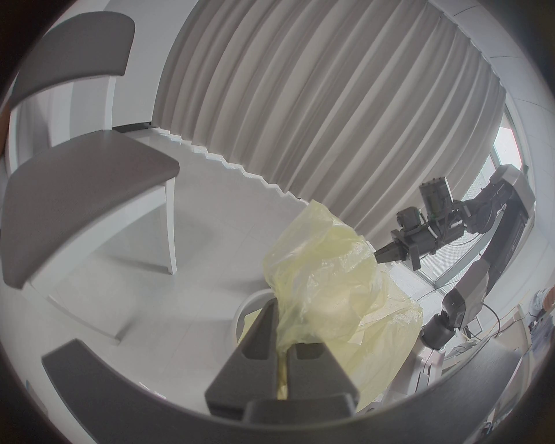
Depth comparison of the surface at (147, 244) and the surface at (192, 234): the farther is the surface at (192, 234).
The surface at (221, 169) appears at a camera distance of 50.4 inches.
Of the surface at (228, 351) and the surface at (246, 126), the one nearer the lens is the surface at (228, 351).
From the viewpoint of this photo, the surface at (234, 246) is 29.1 inches away.
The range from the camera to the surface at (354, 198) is 48.8 inches.
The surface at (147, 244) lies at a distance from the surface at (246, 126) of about 46.4 inches.
